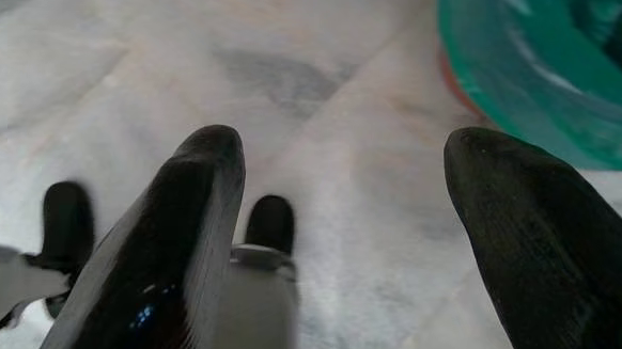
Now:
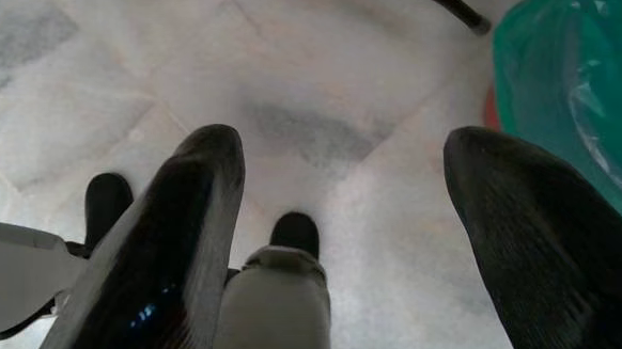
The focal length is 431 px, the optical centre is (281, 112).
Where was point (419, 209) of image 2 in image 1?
[381, 144]
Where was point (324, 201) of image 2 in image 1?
[291, 137]
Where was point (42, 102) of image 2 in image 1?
[18, 51]
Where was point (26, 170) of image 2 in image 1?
[2, 116]
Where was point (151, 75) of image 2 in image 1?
[125, 23]
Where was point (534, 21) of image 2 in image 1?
out of view
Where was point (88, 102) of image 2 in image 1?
[63, 51]
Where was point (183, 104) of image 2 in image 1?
[156, 50]
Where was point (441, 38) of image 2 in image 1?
out of view
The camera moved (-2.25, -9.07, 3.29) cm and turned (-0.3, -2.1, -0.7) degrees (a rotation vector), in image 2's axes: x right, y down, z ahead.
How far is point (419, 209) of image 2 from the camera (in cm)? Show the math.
Same point in image 1: (381, 144)
Lens distortion: small
Corrected for the turn = (381, 144) rotated by (0.3, 2.1, 0.7) degrees = (397, 143)
Disparity in y = 143 - 209 = -66 px
Pixels from centre = 143 - 112 = 31 px
Depth = (focal length * move down - pixels from centre * move ahead) / disparity = (431 * (-9.07) - 31 * 3.29) / (-66) = (-3909.17 - 101.99) / (-66) = -4011.16 / (-66) = 60.8 cm
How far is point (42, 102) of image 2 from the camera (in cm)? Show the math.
Same point in image 1: (18, 51)
Lens distortion: small
Corrected for the turn = (18, 51) rotated by (0.3, 2.1, 0.7) degrees = (40, 47)
Disparity in y = 47 - 102 = -55 px
Pixels from centre = 47 - 112 = -65 px
Depth = (focal length * move down - pixels from centre * move ahead) / disparity = (431 * (-9.07) - (-65) * 3.29) / (-55) = (-3909.17 - (-213.85)) / (-55) = -3695.32 / (-55) = 67.2 cm
